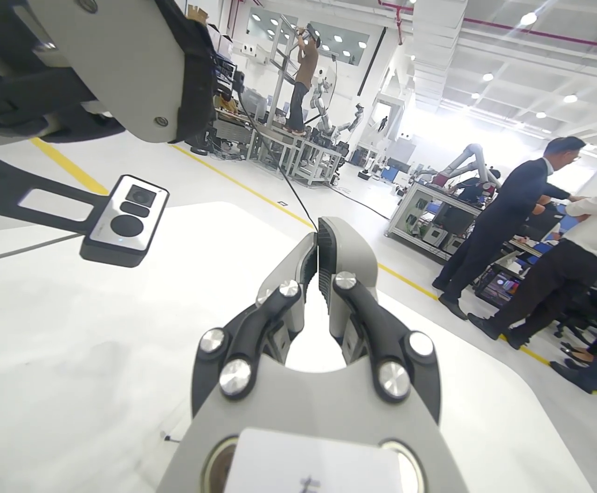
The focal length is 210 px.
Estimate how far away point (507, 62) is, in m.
4.324
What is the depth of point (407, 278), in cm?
232.9
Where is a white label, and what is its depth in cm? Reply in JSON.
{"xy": [270, 461], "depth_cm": 4.1}
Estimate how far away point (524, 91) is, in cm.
473.7
